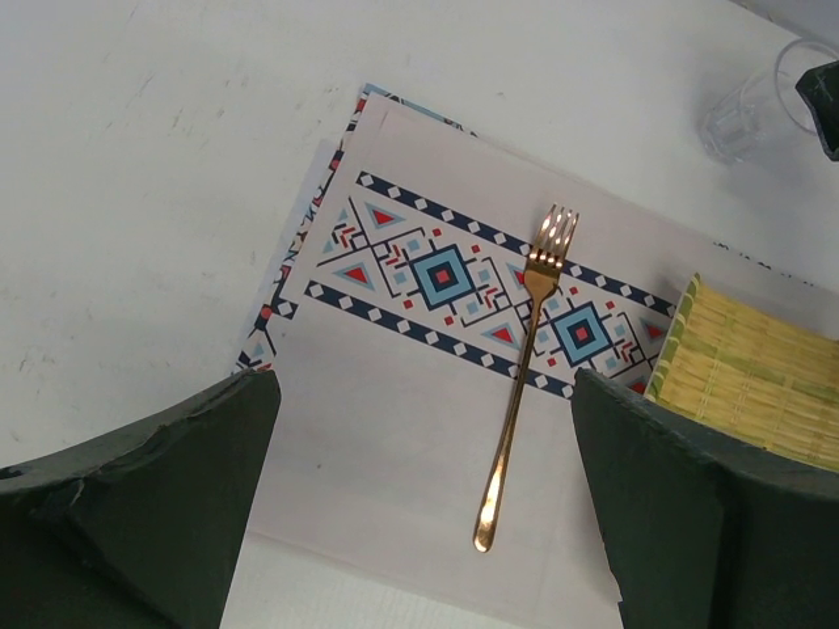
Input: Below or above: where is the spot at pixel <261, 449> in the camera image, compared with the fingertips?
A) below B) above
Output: A) below
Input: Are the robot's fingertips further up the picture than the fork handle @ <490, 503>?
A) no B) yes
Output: B) yes
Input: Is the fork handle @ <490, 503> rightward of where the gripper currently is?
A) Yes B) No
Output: A) Yes
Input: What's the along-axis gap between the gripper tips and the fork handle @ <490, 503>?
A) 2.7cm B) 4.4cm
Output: A) 2.7cm
